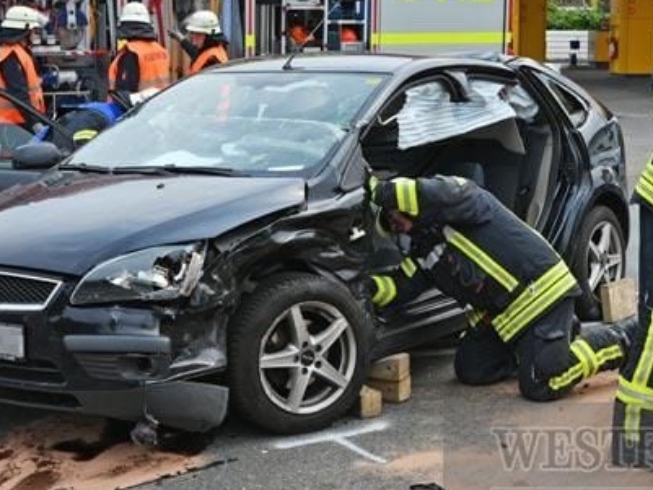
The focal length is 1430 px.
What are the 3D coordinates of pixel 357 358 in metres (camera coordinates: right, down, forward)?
(0.13, 0.47, 5.88)

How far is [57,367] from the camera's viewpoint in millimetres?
5292

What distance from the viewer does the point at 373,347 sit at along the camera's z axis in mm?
6089

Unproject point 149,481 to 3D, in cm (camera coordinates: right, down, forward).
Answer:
(-65, 86, 528)

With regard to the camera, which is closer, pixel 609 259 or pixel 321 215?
pixel 321 215

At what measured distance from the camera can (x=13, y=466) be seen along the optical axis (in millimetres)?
5470

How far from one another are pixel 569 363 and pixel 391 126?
1.34m

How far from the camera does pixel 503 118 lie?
6.83 m

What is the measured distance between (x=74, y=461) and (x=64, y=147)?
3.79m

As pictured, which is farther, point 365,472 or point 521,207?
point 521,207

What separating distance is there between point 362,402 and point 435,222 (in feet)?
2.72

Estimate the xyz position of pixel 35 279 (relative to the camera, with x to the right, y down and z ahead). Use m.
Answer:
(-1.07, 0.13, 5.35)

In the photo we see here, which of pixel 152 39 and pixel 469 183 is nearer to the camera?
pixel 469 183

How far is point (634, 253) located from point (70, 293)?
625 centimetres

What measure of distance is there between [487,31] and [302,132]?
8200 millimetres

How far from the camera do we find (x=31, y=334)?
209 inches

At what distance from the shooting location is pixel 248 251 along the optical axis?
5.54m

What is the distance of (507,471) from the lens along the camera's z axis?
5379mm

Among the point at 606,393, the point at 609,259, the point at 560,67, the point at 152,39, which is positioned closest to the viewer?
the point at 606,393

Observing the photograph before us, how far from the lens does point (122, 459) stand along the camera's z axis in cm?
551

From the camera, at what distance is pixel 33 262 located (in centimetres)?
537

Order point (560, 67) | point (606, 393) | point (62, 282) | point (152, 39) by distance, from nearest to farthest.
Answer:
point (62, 282) → point (606, 393) → point (152, 39) → point (560, 67)

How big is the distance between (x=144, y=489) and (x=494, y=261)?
1.87 m
